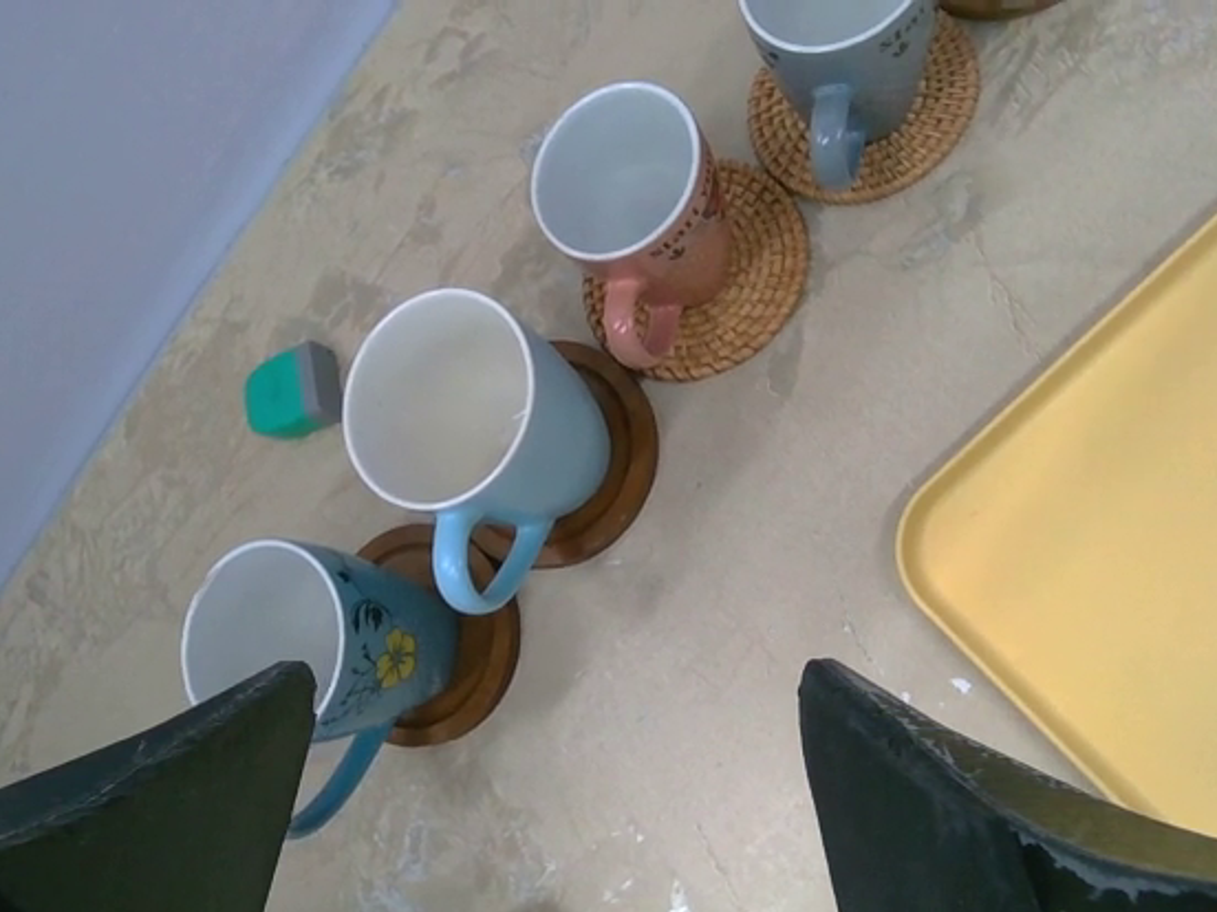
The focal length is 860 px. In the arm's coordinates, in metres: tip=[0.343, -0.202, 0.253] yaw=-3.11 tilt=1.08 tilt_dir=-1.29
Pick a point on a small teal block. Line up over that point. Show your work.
Small teal block: pixel (294, 386)
Spot straight below the gripper: (807, 695)
Error right in the picture ≈ -0.260 m
Error up in the picture ≈ 0.162 m
Picture right, in the arm's axes = (cos(yaw), sin(yaw)) = (cos(-3.11), sin(-3.11)) = (-1.000, -0.032)
Picture up, in the arm's axes = (-sin(yaw), cos(yaw)) = (0.032, -1.000)
Move = error right × picture right + error up × picture up = -0.260 × (-1.000, -0.032) + 0.162 × (0.032, -1.000) = (0.265, -0.154) m
Goal = tip + move = (0.343, -0.202) + (0.265, -0.154) = (0.608, -0.356) m
Length of the move = √(0.265² + (-0.154)²) = 0.306 m
Already lined up (within 0.02 m)? 0.306 ≥ 0.02, so no
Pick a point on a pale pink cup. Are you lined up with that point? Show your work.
Pale pink cup: pixel (627, 199)
Spot straight below the gripper: (807, 695)
Error right in the picture ≈ -0.055 m
Error up in the picture ≈ 0.204 m
Picture right, in the arm's axes = (cos(yaw), sin(yaw)) = (cos(-3.11), sin(-3.11)) = (-1.000, -0.032)
Picture up, in the arm's axes = (-sin(yaw), cos(yaw)) = (0.032, -1.000)
Move = error right × picture right + error up × picture up = -0.055 × (-1.000, -0.032) + 0.204 × (0.032, -1.000) = (0.062, -0.202) m
Goal = tip + move = (0.343, -0.202) + (0.062, -0.202) = (0.405, -0.404) m
Length of the move = √(0.062² + (-0.202)²) = 0.211 m
Lined up (within 0.02 m)? 0.211 ≥ 0.02, so no
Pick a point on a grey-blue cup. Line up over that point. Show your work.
Grey-blue cup: pixel (843, 60)
Spot straight below the gripper: (807, 695)
Error right in the picture ≈ 0.040 m
Error up in the picture ≈ 0.215 m
Picture right, in the arm's axes = (cos(yaw), sin(yaw)) = (cos(-3.11), sin(-3.11)) = (-1.000, -0.032)
Picture up, in the arm's axes = (-sin(yaw), cos(yaw)) = (0.032, -1.000)
Move = error right × picture right + error up × picture up = 0.040 × (-1.000, -0.032) + 0.215 × (0.032, -1.000) = (-0.033, -0.216) m
Goal = tip + move = (0.343, -0.202) + (-0.033, -0.216) = (0.310, -0.418) m
Length of the move = √((-0.033)² + (-0.216)²) = 0.219 m
Already lined up (within 0.02 m)? 0.219 ≥ 0.02, so no
